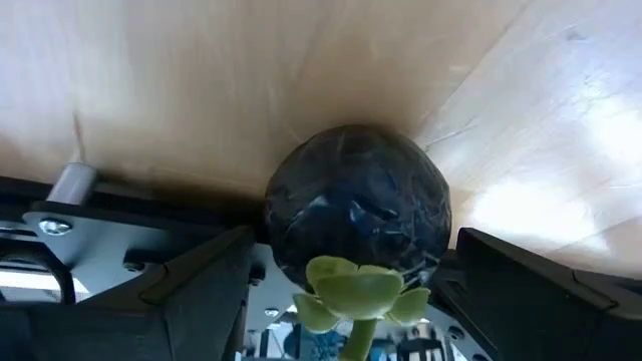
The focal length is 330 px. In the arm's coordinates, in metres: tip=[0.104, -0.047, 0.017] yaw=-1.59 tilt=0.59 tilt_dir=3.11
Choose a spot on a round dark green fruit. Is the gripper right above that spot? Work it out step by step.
Round dark green fruit: pixel (357, 191)
Going straight down, the gripper lands at: (353, 240)
Error right in the picture ~ -0.001 m
Error up in the picture ~ 0.028 m
Picture right, in the arm's axes = (cos(yaw), sin(yaw)) = (cos(-1.59), sin(-1.59)) = (-0.019, -1.000)
Picture up, in the arm's axes = (-sin(yaw), cos(yaw)) = (1.000, -0.019)
Move = error right * picture right + error up * picture up = -0.001 * (-0.019, -1.000) + 0.028 * (1.000, -0.019) = (0.028, 0.000) m
New position = tip + move = (0.104, -0.047) + (0.028, 0.000) = (0.132, -0.047) m
Distance to move = sqrt(0.028**2 + 0.000**2) = 0.028 m
Lined up (within 0.02 m)? 0.028 >= 0.02, so no
